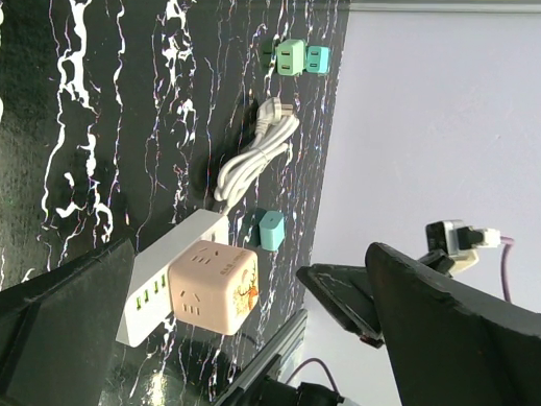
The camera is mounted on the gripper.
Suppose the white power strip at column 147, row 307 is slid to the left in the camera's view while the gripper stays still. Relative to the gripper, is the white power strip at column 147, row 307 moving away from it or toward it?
Away from it
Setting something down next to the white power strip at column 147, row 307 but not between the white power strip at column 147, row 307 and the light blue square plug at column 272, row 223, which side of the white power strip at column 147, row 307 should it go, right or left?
Left
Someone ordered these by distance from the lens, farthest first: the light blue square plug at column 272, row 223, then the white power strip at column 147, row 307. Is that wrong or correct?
Correct
